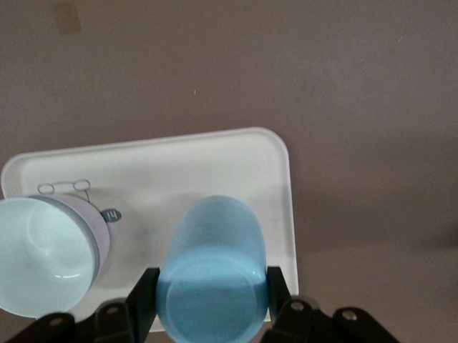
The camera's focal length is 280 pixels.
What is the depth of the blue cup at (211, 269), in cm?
14.4
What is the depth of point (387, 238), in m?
0.31
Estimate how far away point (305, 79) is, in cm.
28.0
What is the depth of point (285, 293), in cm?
12.7
